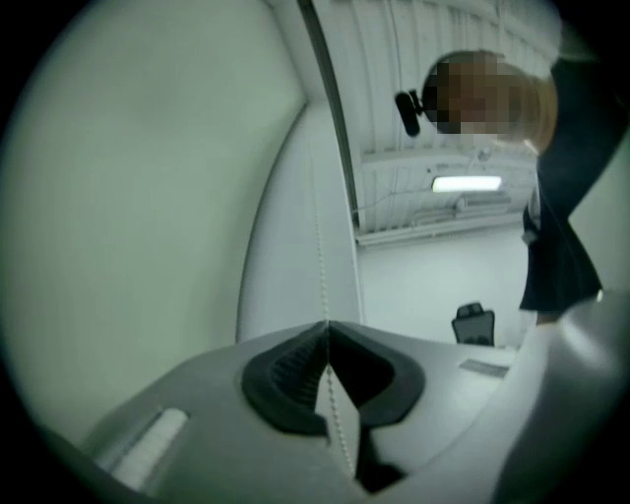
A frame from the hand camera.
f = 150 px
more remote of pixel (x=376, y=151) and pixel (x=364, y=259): pixel (x=364, y=259)
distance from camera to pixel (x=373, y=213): 222 cm
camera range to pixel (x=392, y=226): 252 cm
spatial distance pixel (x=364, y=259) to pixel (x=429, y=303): 130 cm
